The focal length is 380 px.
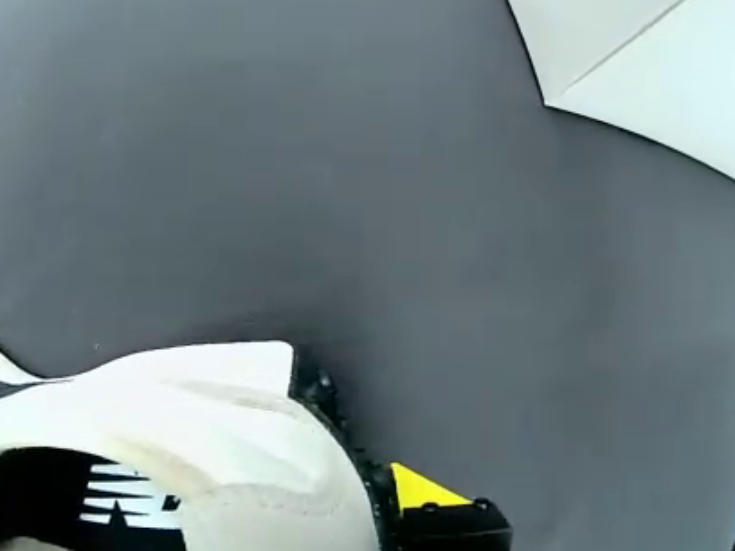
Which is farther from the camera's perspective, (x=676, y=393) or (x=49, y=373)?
(x=676, y=393)

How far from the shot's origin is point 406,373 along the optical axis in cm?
14.7

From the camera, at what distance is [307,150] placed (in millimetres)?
154

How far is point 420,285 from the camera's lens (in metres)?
0.153

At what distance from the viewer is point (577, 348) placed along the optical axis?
16.3 centimetres

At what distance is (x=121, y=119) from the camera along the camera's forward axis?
14.2 cm

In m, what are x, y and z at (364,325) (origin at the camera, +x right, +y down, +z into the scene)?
(-0.001, 0.019, 0.147)

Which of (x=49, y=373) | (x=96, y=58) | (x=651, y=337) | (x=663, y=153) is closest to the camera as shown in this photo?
(x=49, y=373)

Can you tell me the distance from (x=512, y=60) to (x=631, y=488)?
0.262 meters

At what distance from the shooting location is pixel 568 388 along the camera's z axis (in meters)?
0.160

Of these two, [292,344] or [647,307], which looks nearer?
[292,344]

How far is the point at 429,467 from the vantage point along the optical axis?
144 mm

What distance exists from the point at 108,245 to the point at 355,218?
106 mm

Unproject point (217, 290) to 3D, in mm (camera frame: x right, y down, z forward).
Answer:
(-59, 5, 140)

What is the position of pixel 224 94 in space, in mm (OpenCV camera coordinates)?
(-64, -85, 152)

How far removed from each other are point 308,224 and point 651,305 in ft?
0.638

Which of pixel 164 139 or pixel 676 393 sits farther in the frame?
pixel 676 393

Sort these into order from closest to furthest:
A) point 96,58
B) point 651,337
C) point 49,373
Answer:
point 49,373
point 96,58
point 651,337

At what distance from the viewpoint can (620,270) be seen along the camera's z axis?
175 mm

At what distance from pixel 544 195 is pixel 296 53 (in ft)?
0.455

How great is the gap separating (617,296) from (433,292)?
108mm

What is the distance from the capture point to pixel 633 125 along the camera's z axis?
180 mm

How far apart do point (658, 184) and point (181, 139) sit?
275 millimetres
